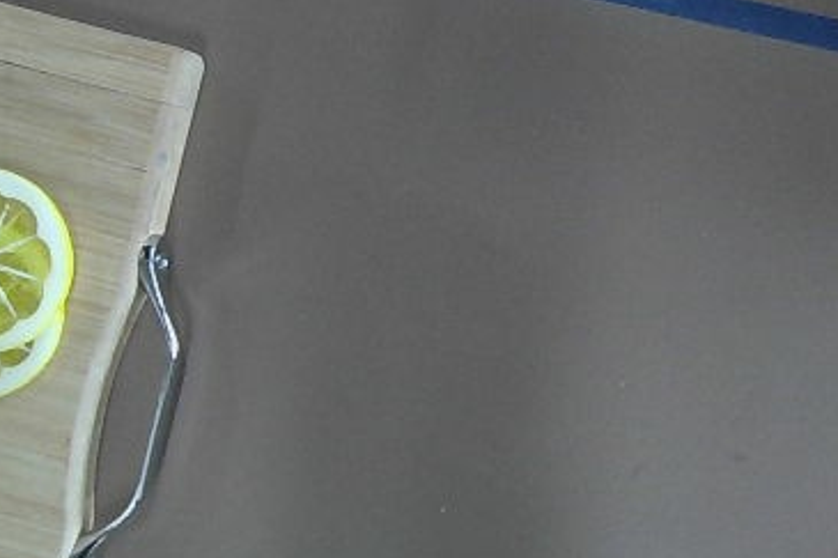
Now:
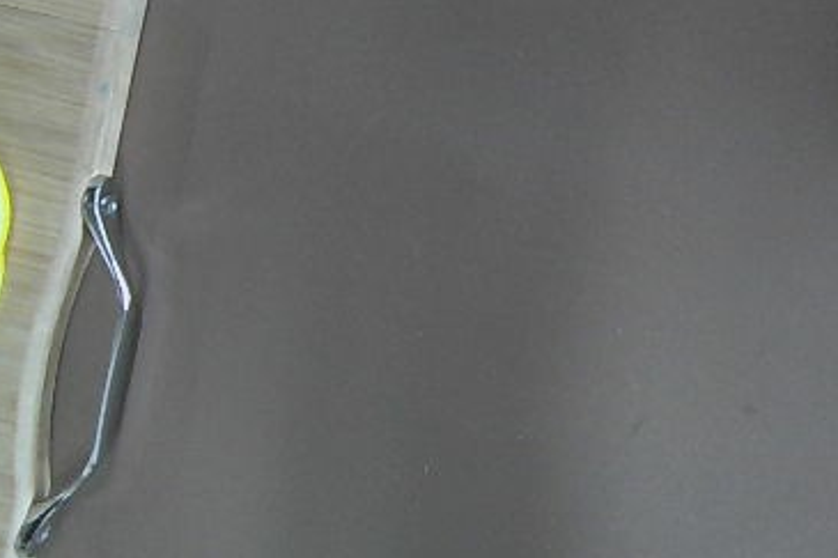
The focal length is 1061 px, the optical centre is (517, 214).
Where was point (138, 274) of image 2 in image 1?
[185, 324]
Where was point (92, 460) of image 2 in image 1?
[137, 496]
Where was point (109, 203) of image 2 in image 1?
[161, 259]
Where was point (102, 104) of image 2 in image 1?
[159, 170]
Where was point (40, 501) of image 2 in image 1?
[86, 534]
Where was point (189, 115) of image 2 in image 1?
[236, 182]
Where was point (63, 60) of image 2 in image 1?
[126, 131]
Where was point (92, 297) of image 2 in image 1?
[143, 345]
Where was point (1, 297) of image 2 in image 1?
[61, 343]
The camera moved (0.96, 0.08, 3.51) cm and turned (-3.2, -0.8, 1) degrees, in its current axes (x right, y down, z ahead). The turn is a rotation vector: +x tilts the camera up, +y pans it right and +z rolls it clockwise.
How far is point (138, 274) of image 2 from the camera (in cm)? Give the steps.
Match in image 1: (185, 324)
Lens distortion: small
With the camera's turn undone = (185, 324) rotated by (3.2, 0.8, -1) degrees = (204, 270)
Parallax in x = 204 − 138 = 66 px
Pixels from centre = 204 − 517 = -313 px
Depth = (focal length × move right − pixels from centre × move ahead) ÷ parallax = (1061 × 0.96 − (-313) × 3.51) ÷ 66 = (1018.56 − (-1098.63)) ÷ 66 = 2117.19 ÷ 66 = 32.1 cm
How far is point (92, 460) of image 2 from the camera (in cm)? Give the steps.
Match in image 1: (137, 496)
Lens distortion: small
With the camera's turn undone = (137, 496) rotated by (3.2, 0.8, -1) degrees = (163, 439)
Parallax in x = 163 − 92 = 71 px
Pixels from centre = 163 − 517 = -354 px
Depth = (focal length × move right − pixels from centre × move ahead) ÷ parallax = (1061 × 0.96 − (-354) × 3.51) ÷ 71 = (1018.56 − (-1242.54)) ÷ 71 = 2261.1 ÷ 71 = 31.8 cm
